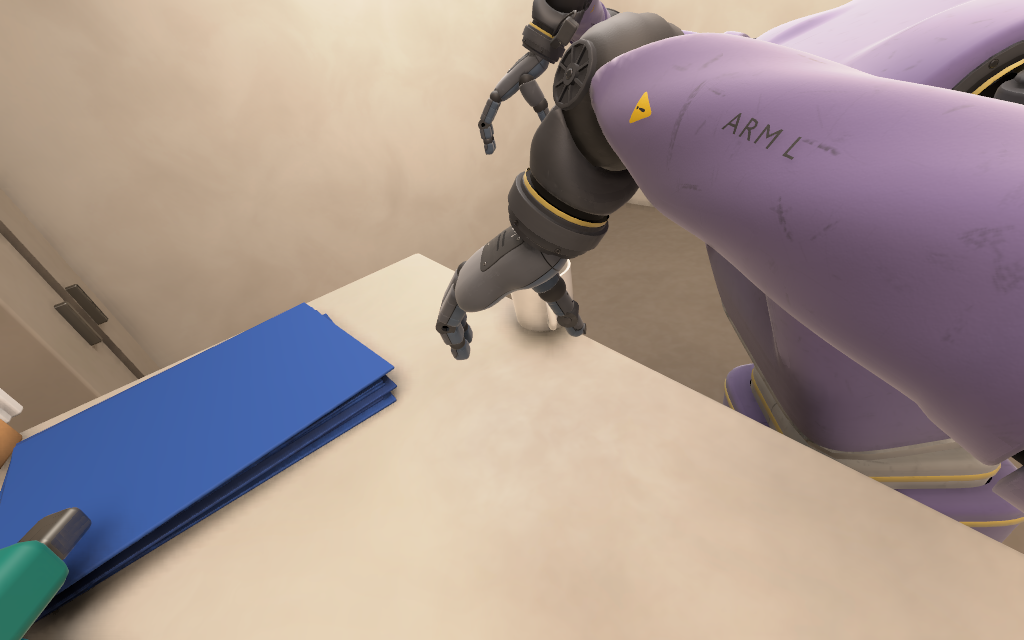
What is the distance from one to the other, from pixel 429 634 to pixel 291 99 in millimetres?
2092

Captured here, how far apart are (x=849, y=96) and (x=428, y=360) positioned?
57.9 centimetres

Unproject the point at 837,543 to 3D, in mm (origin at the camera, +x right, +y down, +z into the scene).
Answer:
(261, 179, 323)

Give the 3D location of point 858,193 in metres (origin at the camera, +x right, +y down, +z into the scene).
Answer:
(0.082, -0.030, 0.096)

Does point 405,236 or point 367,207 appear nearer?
point 367,207

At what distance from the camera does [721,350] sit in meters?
1.589

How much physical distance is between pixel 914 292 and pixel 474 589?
369mm

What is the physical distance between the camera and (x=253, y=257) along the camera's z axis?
1.882m

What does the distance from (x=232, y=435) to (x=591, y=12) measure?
0.776 meters

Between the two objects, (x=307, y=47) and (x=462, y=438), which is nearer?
(x=462, y=438)

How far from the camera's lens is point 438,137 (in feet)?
7.305

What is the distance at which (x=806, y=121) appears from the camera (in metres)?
0.109

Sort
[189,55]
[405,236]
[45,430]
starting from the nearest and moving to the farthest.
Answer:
1. [45,430]
2. [189,55]
3. [405,236]

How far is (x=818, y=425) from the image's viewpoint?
47.3 cm

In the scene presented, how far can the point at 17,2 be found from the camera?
1259mm

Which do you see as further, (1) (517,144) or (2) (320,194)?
(1) (517,144)

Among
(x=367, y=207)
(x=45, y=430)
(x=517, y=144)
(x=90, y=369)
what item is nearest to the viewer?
(x=45, y=430)

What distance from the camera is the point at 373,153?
2048mm

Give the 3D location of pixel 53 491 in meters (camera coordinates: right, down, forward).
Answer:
(-0.559, 0.209, 0.492)

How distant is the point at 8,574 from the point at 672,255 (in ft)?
7.966

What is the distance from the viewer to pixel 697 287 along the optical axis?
1978mm

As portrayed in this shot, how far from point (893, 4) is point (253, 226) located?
2.124 m

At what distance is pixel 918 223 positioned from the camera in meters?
0.087
